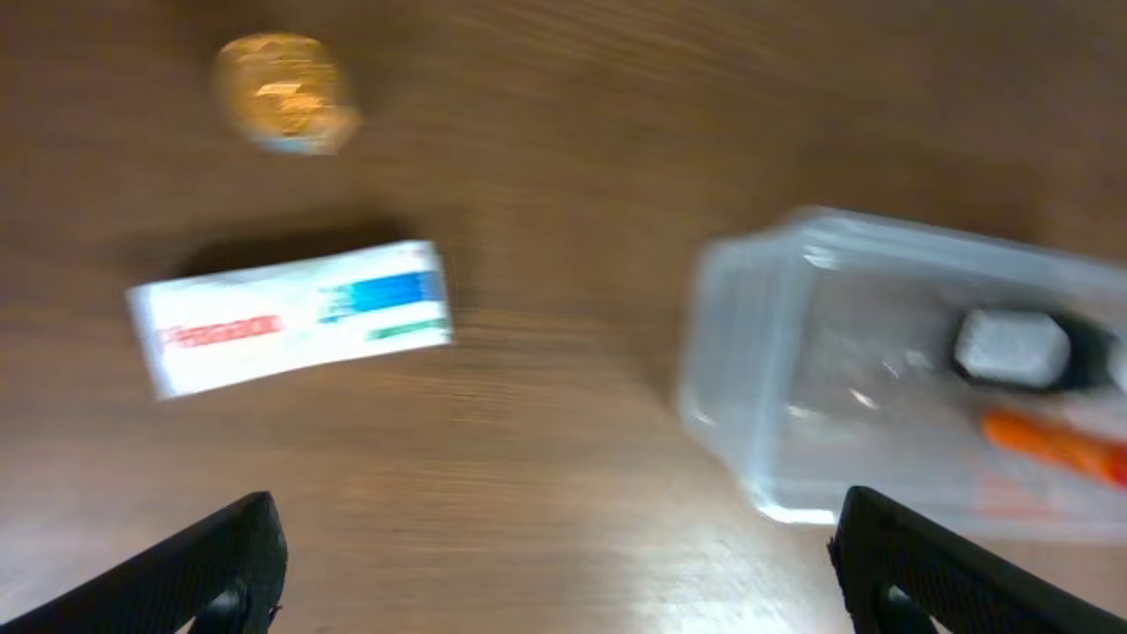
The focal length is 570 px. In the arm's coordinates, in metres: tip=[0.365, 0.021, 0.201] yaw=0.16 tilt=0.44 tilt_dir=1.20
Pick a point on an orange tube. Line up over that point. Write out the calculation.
Orange tube: pixel (1059, 446)
Going straight down, the gripper lands at: (468, 349)
Error right in the picture ≈ 0.361 m
Error up in the picture ≈ -0.064 m
Picture right, in the arm's axes = (cos(yaw), sin(yaw)) = (cos(0.16), sin(0.16)) = (0.987, 0.159)
Picture up, in the arm's axes = (-sin(yaw), cos(yaw)) = (-0.159, 0.987)
Move = error right · picture right + error up · picture up = 0.361 · (0.987, 0.159) + (-0.064) · (-0.159, 0.987) = (0.366, -0.006) m
Target = tip + move = (0.365, 0.021) + (0.366, -0.006) = (0.731, 0.015) m
Distance to move = √(0.366² + (-0.006)²) = 0.366 m
Lined up already (within 0.02 m)? 0.366 ≥ 0.02, so no
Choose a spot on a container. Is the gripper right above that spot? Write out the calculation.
Container: pixel (828, 404)
Going straight down, the gripper lands at: (468, 349)
Error right in the picture ≈ 0.225 m
Error up in the picture ≈ -0.040 m
Picture right, in the arm's axes = (cos(yaw), sin(yaw)) = (cos(0.16), sin(0.16)) = (0.987, 0.159)
Picture up, in the arm's axes = (-sin(yaw), cos(yaw)) = (-0.159, 0.987)
Move = error right · picture right + error up · picture up = 0.225 · (0.987, 0.159) + (-0.040) · (-0.159, 0.987) = (0.228, -0.004) m
Target = tip + move = (0.365, 0.021) + (0.228, -0.004) = (0.593, 0.017) m
Distance to move = √(0.228² + (-0.004)²) = 0.228 m
Lined up (within 0.02 m)? 0.228 ≥ 0.02, so no
